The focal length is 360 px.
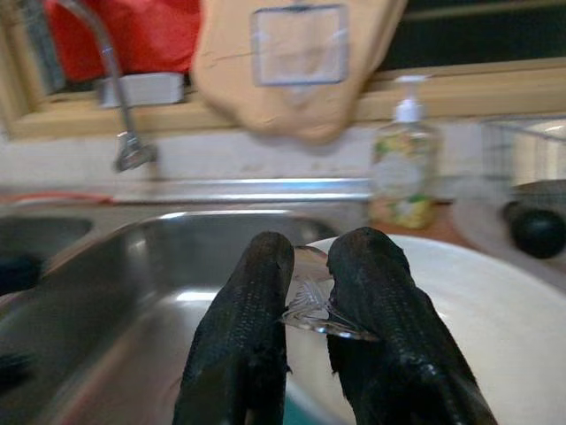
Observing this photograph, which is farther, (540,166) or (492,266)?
(540,166)

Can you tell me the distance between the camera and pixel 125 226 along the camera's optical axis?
1.746ft

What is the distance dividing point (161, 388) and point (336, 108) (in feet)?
1.481

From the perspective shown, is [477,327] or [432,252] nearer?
[477,327]

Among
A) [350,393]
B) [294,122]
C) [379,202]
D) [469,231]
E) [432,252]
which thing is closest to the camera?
[350,393]

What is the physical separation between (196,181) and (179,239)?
12.0cm

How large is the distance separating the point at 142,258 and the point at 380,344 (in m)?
0.536

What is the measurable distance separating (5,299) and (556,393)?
0.456 m

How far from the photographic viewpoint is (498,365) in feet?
0.620

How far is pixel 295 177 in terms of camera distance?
59.7cm

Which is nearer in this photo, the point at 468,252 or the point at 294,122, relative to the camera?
the point at 468,252

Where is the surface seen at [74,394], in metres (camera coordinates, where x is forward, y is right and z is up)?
(0.421, -0.247, -0.221)

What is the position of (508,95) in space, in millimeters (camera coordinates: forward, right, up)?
(503, 322, 162)

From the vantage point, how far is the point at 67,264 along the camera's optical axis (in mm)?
444

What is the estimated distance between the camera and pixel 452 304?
0.732 ft

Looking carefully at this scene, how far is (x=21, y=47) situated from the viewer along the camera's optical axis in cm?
68.2

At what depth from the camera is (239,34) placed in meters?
0.530

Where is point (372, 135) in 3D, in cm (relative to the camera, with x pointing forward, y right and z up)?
(55.0, 14.0, 11.4)

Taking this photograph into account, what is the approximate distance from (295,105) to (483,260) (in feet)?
1.261

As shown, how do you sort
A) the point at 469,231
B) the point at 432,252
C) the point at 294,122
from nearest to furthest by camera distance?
the point at 432,252 → the point at 469,231 → the point at 294,122

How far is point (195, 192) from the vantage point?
1.991 feet

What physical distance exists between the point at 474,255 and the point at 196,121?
1.643ft

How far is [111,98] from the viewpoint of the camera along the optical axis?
654 millimetres
